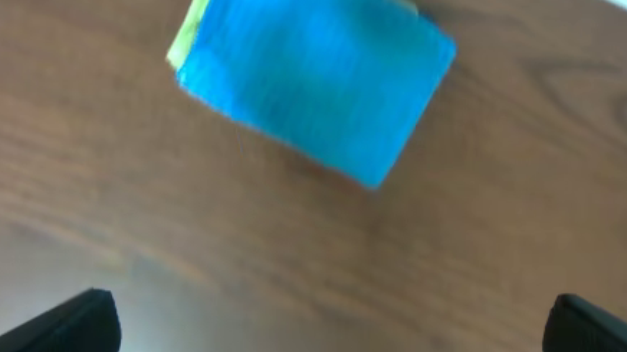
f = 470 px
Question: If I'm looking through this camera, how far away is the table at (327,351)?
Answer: About 13.2 inches.

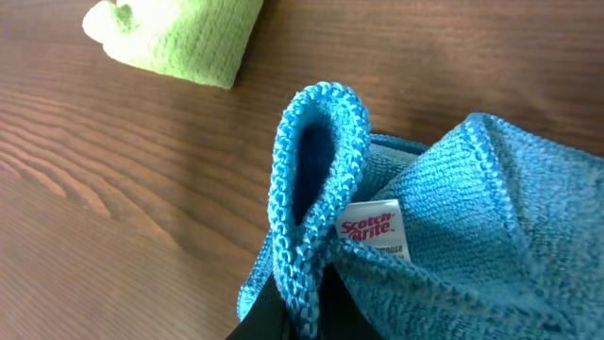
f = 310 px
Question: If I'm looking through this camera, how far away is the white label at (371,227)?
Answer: About 4.7 inches.

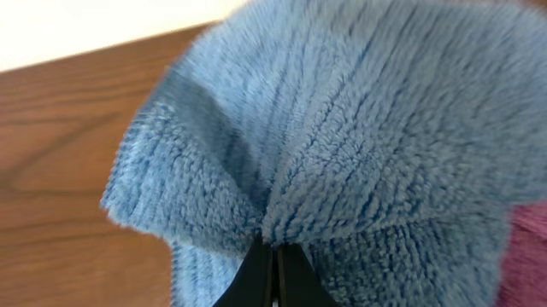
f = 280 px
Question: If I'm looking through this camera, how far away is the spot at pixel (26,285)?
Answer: About 7.3 inches.

